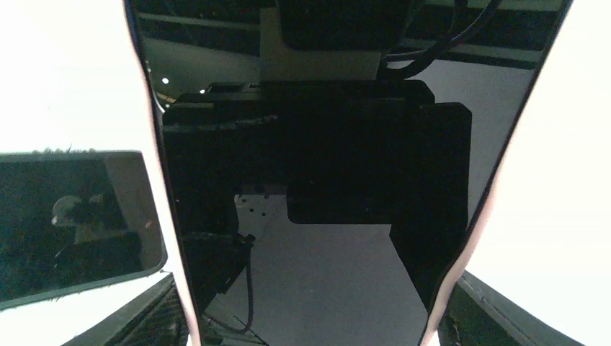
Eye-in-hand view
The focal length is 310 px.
Q: distance between point (x=47, y=32) and point (x=113, y=161)?
A) 80mm B) 123mm C) 291mm D) 189mm
A
how far apart point (x=89, y=213) and point (x=94, y=73)
A) 143mm B) 83mm
B
Is point (x=89, y=213) out past 400mm from the camera?
A) No B) Yes
A
If you measured straight from point (x=83, y=196) to point (x=46, y=248) with a ruler, what would you get?
A) 19mm B) 50mm C) 11mm D) 30mm
D
